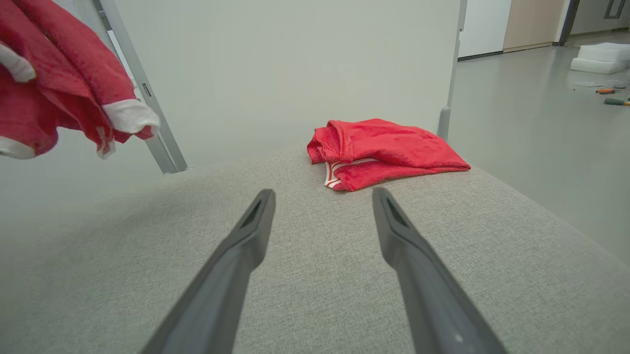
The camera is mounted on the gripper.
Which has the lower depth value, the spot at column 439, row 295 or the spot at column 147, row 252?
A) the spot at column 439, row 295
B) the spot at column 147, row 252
A
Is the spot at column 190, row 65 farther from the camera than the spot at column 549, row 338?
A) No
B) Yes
B
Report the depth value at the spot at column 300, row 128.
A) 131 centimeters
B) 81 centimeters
B
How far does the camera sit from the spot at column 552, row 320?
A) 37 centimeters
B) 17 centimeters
B
